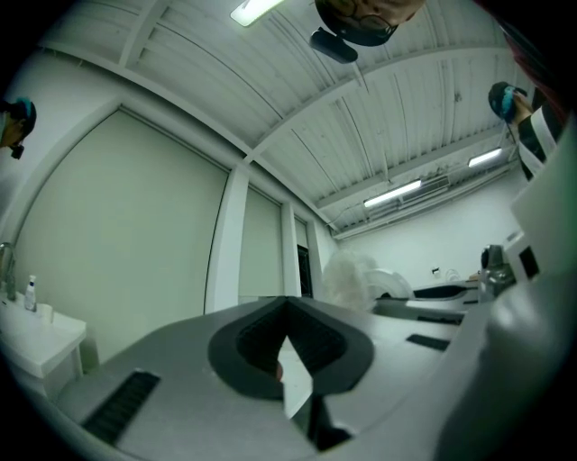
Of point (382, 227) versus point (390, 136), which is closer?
point (390, 136)

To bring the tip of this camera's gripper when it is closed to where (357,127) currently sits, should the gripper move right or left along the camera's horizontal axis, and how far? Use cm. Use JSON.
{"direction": "right", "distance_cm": 94.0}

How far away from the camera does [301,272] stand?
99.87 inches

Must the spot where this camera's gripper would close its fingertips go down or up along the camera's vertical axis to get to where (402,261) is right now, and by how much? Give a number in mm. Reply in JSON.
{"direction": "down", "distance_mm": 734}

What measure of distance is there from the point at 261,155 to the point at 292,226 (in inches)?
48.64

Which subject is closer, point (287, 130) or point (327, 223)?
point (287, 130)

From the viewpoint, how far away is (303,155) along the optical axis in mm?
1932

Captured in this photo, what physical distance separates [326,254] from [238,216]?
7.451ft

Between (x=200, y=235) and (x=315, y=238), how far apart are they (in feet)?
7.34

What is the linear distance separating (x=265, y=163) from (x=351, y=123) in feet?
4.33

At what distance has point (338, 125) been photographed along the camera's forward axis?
1498 millimetres

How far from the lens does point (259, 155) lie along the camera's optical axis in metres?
1.68

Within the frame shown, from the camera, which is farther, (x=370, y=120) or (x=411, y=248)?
(x=411, y=248)

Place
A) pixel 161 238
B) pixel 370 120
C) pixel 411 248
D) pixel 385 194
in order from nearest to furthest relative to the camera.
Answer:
pixel 161 238
pixel 370 120
pixel 385 194
pixel 411 248

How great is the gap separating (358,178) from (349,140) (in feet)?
2.95

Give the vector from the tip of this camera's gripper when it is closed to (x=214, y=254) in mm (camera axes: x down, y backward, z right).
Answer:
(162, -1087, -722)

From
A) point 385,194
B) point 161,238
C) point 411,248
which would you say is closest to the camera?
point 161,238

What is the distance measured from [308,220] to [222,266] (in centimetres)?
228.0

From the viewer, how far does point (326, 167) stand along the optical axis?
2166mm

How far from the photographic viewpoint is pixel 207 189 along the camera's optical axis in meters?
1.41

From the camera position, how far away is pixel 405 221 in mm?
3148

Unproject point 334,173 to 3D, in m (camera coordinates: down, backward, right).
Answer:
(-1.060, -2.274, 0.829)

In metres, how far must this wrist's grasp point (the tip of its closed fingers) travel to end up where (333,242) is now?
3.82

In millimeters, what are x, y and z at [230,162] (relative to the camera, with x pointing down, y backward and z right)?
(-921, -1606, -773)

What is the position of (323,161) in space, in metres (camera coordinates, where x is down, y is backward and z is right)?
(-1.154, -2.047, 0.561)

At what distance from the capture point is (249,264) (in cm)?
158.4

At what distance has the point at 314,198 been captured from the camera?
9.463ft
